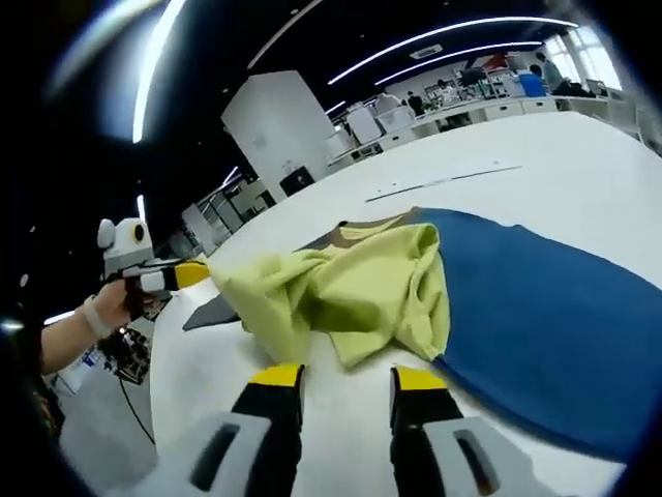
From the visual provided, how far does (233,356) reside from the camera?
0.704ft

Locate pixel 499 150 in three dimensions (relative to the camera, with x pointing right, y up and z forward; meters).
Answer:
(0.294, 0.216, 0.294)

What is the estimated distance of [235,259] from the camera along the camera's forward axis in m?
0.674

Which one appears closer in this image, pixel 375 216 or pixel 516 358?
pixel 516 358

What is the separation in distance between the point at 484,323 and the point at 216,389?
9.85 inches

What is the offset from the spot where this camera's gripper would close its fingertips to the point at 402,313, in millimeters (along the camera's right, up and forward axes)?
(26, 25, 4)

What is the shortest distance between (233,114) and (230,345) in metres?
3.564

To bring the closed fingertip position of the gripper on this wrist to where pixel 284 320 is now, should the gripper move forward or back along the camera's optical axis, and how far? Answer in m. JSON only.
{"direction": "forward", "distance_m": 0.024}

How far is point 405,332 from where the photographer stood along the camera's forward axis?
0.122 metres

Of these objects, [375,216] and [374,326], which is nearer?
[374,326]

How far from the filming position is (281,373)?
9.2 centimetres

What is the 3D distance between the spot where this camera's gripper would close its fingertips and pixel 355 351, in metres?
0.008

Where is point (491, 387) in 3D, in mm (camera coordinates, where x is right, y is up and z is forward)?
(70, -58, 74)

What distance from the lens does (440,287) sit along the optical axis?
0.135m

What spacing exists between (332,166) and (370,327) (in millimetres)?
2849

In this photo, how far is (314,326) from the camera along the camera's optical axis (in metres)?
0.180

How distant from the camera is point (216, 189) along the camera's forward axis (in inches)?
182.00

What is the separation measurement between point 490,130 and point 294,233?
24.73 inches

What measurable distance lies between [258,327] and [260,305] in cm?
1.8

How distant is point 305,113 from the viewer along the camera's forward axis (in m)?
2.569

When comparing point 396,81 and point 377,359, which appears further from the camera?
point 396,81

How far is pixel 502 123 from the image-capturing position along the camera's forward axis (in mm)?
458

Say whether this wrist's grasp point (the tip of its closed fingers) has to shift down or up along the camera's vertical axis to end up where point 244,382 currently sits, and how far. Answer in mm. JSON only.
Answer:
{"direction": "down", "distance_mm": 55}

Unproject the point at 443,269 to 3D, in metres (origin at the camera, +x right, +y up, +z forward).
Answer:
(0.074, -0.004, 0.150)

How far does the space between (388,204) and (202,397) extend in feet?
1.233

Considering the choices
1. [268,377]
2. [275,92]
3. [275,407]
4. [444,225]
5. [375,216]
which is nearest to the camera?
[275,407]

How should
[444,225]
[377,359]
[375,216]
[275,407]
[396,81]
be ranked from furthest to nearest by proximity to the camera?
[396,81] → [375,216] → [444,225] → [377,359] → [275,407]
